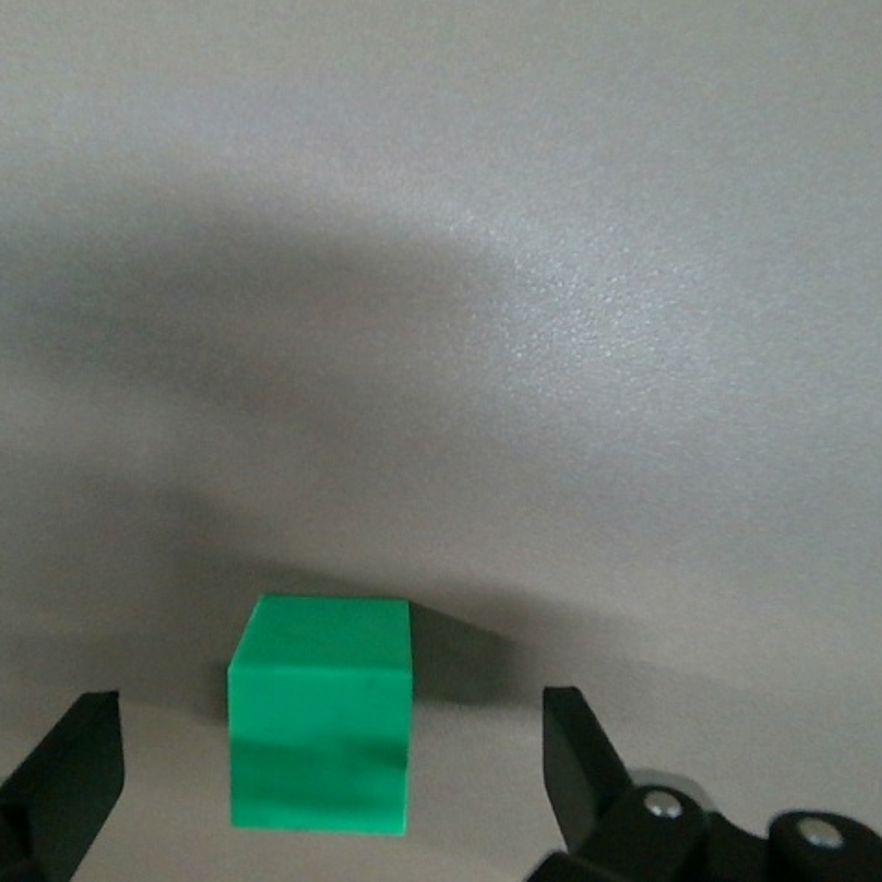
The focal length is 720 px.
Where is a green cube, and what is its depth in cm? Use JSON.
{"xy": [320, 673], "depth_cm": 13.3}
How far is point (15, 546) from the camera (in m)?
0.163
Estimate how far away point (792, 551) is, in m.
0.159
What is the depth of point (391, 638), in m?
0.145
